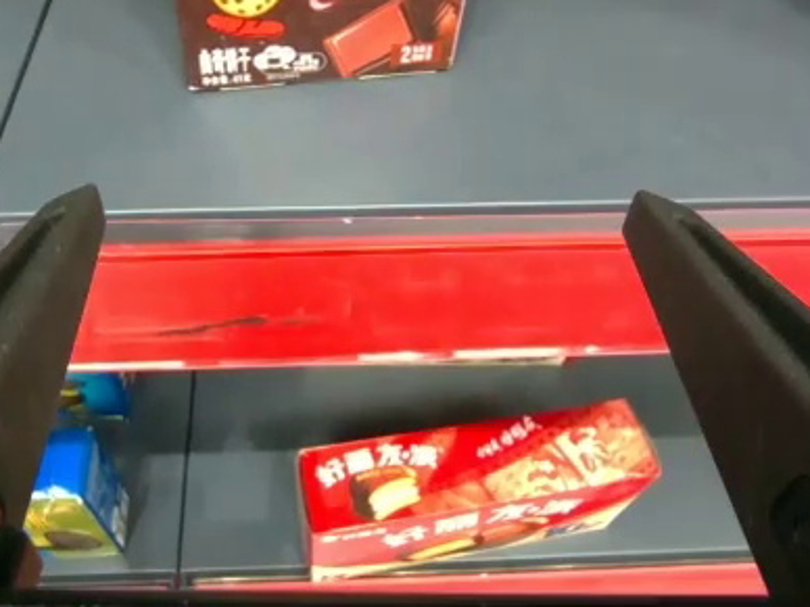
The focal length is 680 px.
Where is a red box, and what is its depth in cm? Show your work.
Location: (479, 482)
Edges: (308, 515), (656, 460)
Apparent size = sqrt((656 - 308)^2 + (515 - 460)^2) = 352 px
Actual size: about 24.5 cm
Distance = focal length * actual size / apparent size = 680 * 24.5 / 352 = 47.3 cm
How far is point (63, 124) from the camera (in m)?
0.229
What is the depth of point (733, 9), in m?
0.276
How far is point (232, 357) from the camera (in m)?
0.218
